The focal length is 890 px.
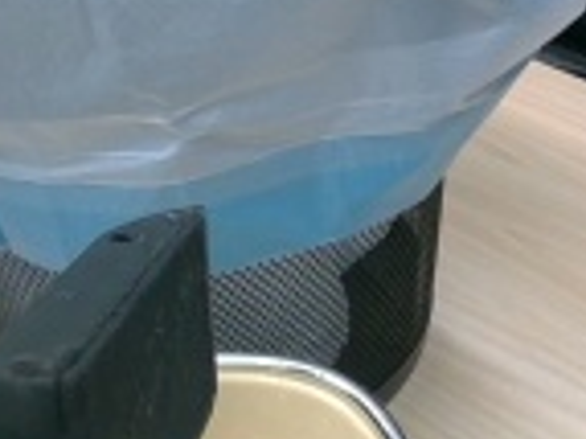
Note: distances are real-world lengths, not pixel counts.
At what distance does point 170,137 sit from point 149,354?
13.1cm

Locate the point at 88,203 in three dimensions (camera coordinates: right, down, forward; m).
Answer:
(-0.048, -0.004, 0.224)

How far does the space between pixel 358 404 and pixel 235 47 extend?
0.275ft

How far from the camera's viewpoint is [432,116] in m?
0.221

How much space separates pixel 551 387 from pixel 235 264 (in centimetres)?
19.0

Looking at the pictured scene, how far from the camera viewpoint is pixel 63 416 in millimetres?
68

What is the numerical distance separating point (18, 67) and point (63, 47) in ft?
0.042

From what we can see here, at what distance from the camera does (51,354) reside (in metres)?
0.071

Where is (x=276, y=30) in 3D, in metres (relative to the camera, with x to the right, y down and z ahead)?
(-0.003, -0.042, 0.201)

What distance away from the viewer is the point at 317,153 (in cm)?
22.2

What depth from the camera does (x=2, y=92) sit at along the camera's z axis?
213 millimetres

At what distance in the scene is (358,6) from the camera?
0.665ft

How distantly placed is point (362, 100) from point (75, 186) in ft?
0.234

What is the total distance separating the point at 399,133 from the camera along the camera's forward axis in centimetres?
22.3

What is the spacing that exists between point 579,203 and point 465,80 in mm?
276

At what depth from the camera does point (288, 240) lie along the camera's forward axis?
0.761 feet

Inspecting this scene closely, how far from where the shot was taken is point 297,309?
297 mm

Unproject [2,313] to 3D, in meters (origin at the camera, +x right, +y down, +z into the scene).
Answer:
(-0.096, 0.032, 0.320)
